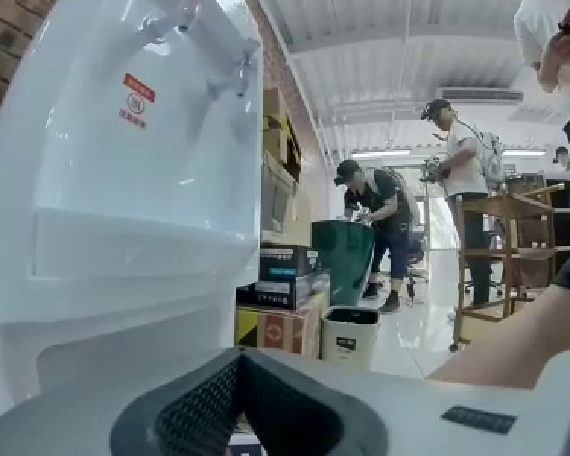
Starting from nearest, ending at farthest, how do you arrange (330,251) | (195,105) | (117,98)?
1. (117,98)
2. (195,105)
3. (330,251)

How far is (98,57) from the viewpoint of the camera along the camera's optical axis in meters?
0.124

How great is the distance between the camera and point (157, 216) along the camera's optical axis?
7.89 inches

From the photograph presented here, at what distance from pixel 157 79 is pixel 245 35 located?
0.206 metres

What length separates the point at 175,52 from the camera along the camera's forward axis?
0.701 ft

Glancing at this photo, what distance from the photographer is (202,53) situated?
0.847ft

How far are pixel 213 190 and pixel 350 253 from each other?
56.20 inches

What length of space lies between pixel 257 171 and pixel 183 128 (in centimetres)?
13.5

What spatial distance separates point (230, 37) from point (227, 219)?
0.285 m

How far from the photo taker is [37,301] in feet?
0.252

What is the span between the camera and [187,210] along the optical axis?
0.241m

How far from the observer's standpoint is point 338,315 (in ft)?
2.993

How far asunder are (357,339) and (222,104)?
0.797m

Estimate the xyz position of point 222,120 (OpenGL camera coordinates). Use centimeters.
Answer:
(-8.8, 15.8, -30.7)

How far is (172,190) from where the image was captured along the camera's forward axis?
22.1cm

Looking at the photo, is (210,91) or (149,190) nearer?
(149,190)

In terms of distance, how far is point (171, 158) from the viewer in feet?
0.720

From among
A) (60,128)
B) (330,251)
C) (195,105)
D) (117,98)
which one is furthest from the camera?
(330,251)

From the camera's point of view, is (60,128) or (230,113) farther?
(230,113)

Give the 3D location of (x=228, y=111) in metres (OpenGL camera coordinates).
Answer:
(-0.082, 0.180, -0.321)

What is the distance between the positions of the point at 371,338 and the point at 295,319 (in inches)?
15.38

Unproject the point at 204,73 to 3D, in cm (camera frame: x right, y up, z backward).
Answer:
(-10.4, 21.4, -26.6)

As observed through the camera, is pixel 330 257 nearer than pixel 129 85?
No
